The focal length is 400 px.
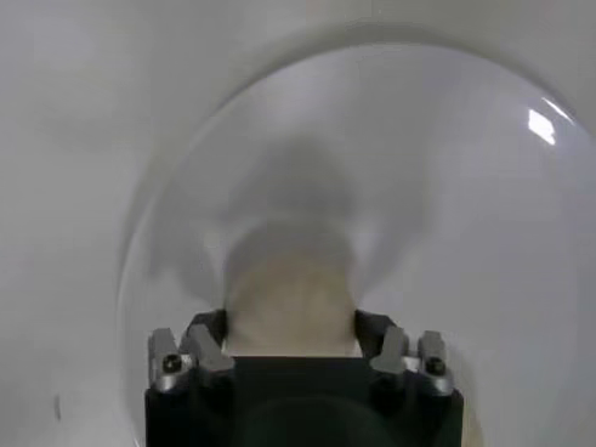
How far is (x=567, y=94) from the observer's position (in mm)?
263

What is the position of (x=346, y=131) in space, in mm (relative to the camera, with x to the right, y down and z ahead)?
(28, -53, 234)

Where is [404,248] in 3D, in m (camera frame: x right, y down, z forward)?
(0.065, 0.015, 0.248)

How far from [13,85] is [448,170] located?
10.12 inches

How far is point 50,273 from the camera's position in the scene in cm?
21.8

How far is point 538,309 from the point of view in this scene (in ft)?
0.874

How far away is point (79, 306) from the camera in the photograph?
222 millimetres

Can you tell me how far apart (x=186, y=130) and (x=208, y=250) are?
0.071 metres

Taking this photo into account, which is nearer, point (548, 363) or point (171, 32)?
point (171, 32)

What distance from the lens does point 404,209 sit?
0.246 meters

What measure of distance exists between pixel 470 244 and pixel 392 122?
0.300ft

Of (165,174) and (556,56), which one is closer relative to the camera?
(165,174)

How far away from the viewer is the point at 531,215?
0.850 feet

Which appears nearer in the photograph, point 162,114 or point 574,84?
point 162,114

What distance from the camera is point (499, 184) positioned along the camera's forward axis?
25.4cm

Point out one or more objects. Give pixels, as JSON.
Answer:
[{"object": "small cream-white dough bun", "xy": [290, 304]}]

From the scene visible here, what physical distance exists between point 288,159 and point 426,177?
85mm

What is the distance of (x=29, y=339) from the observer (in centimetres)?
21.8
